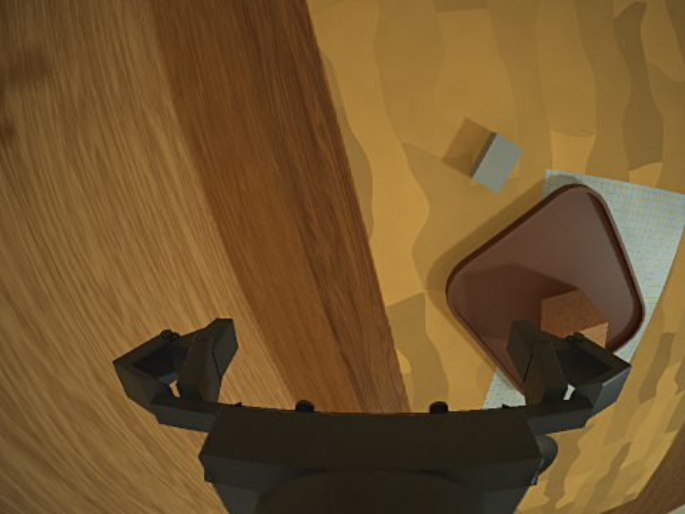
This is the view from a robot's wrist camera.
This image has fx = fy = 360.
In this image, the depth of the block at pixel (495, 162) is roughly 32.2 cm.
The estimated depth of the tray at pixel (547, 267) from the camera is 38.2 cm.
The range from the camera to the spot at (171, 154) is 51.8 cm.
